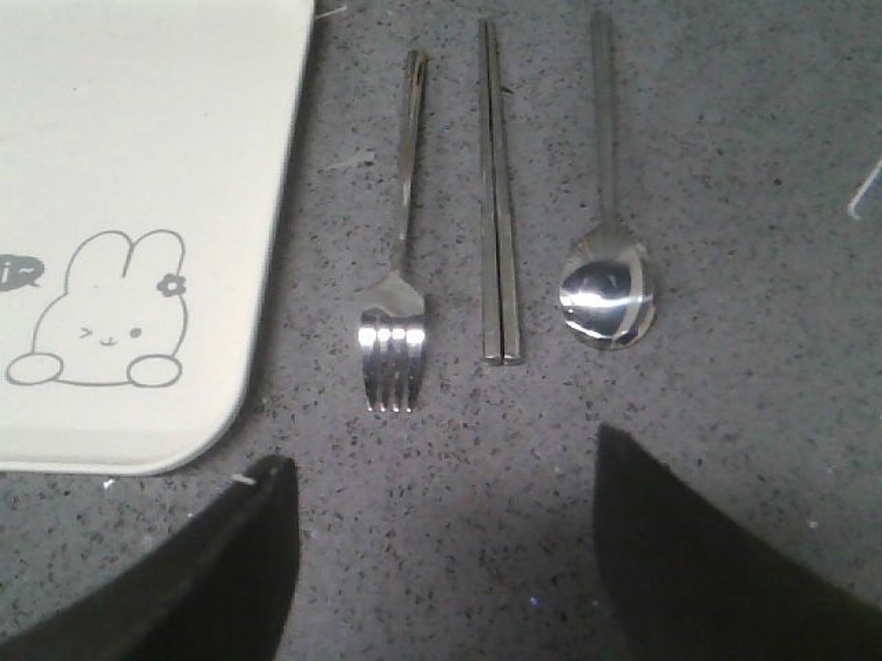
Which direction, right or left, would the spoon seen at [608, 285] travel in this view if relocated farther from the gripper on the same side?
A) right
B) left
A
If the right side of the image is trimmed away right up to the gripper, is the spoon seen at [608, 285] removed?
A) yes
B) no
A
